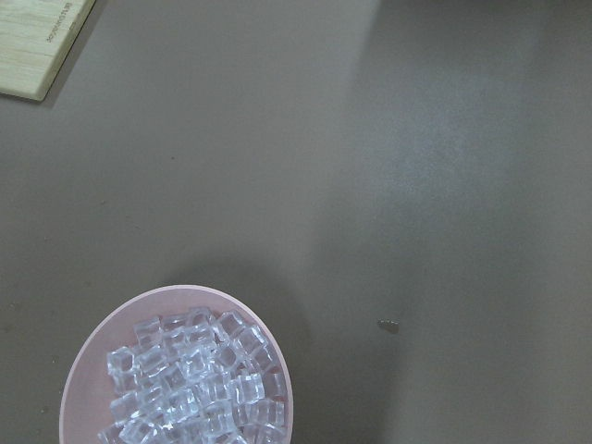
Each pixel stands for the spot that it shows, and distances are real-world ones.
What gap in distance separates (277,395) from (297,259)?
143 mm

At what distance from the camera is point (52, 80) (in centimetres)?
60.6

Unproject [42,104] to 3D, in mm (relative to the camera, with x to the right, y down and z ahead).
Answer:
(-359, -164, 600)

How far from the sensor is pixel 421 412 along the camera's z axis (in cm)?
39.8

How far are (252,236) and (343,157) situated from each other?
0.14 m

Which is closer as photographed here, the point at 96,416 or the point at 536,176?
the point at 96,416

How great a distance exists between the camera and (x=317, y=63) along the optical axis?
0.54m

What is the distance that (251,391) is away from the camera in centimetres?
37.7

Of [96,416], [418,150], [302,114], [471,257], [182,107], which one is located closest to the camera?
[96,416]

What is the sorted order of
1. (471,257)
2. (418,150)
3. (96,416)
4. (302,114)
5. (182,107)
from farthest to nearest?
1. (182,107)
2. (302,114)
3. (418,150)
4. (471,257)
5. (96,416)

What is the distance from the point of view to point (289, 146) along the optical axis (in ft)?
1.67

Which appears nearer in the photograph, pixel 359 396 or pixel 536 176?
pixel 359 396

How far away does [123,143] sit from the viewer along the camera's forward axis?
0.55 metres

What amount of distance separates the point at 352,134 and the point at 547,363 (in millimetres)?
305

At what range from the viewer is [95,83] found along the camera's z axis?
594mm

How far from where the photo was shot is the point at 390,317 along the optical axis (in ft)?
1.41

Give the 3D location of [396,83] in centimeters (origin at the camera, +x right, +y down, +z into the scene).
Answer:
(11.8, -16.4, 51.1)

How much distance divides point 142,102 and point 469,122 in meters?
0.41

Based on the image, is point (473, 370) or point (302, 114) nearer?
point (473, 370)

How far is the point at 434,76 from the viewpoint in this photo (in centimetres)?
50.5

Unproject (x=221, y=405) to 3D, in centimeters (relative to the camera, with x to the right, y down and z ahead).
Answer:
(-6.6, 16.2, 37.4)

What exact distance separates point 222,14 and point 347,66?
20.1cm

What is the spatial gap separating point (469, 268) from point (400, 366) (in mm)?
120
